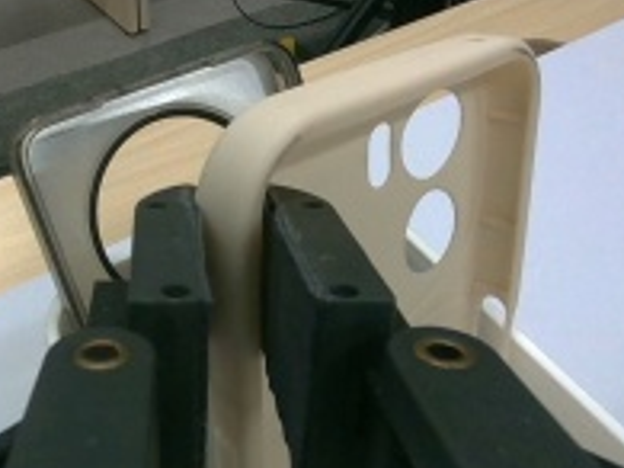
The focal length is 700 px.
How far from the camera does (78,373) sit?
66 millimetres

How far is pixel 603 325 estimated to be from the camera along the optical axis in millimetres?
307

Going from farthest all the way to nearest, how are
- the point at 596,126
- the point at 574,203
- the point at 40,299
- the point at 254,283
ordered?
the point at 596,126 > the point at 574,203 > the point at 40,299 > the point at 254,283

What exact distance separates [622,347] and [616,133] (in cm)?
15.1

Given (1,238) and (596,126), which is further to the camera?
(596,126)

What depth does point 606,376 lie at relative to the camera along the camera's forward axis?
0.948 ft

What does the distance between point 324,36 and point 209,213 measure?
68.64 inches

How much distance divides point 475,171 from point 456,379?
141 mm

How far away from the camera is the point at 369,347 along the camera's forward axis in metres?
0.079

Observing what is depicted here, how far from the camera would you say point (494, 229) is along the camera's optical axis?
0.213 meters

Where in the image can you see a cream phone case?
[392,171]

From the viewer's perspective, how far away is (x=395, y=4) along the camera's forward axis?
5.204ft

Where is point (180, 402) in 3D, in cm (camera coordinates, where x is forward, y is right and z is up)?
(8.0, -1.5, -1.9)

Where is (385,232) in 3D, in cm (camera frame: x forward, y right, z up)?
(17.9, 1.7, 0.1)

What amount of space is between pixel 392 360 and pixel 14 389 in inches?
8.74

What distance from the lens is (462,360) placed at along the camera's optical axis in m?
0.075

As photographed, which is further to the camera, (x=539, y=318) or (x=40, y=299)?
(x=539, y=318)

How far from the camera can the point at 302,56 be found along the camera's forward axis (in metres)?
1.703
